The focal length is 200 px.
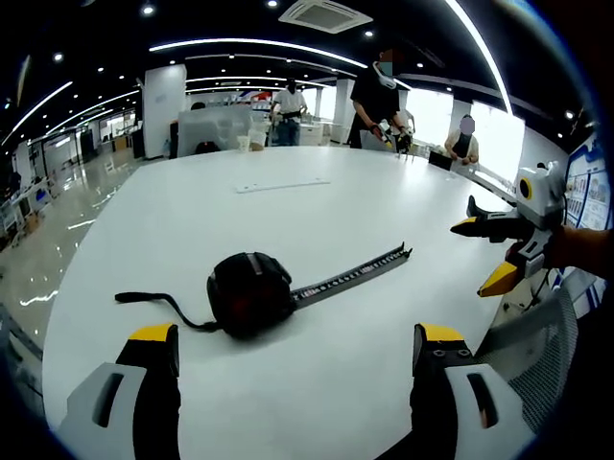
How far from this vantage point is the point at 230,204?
1.501 feet

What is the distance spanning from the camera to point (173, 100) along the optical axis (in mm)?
3597

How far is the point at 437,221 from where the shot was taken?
49.1 cm

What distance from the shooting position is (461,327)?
208mm

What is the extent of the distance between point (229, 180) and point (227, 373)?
1.816 feet

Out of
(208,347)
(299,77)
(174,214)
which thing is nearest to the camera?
(208,347)

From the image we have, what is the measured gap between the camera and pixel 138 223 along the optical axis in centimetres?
36.1

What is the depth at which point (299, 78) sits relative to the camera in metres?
5.384

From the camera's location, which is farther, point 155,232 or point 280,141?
point 280,141

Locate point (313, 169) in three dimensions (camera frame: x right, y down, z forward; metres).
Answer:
(0.042, -0.246, 0.752)

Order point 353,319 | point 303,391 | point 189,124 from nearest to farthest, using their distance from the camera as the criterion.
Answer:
point 303,391 → point 353,319 → point 189,124

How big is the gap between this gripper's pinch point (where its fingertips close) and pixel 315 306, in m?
0.138

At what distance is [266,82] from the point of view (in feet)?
17.259

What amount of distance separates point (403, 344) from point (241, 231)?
0.325 meters

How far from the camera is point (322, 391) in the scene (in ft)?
0.511

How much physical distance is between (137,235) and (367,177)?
769 millimetres

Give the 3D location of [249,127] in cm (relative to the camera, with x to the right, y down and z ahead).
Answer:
(-26.9, -54.0, 91.7)

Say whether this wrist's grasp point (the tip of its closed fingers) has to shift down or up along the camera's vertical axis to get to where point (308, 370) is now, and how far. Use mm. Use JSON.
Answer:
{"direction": "down", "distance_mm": 84}

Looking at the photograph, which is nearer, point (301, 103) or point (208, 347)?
point (208, 347)

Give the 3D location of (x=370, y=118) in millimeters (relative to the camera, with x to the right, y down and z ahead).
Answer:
(533, -895, 1332)

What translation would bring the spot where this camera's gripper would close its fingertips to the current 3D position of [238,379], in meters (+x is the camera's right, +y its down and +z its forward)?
(-0.068, 0.089, 0.043)

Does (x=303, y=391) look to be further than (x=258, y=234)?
No

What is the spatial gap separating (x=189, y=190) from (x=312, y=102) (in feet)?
21.589

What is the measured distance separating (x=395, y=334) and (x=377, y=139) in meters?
1.562

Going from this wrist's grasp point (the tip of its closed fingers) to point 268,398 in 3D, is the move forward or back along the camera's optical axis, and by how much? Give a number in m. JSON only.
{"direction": "forward", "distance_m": 0.031}

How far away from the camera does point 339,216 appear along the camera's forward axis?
0.452m

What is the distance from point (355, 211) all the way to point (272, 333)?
1.175 ft
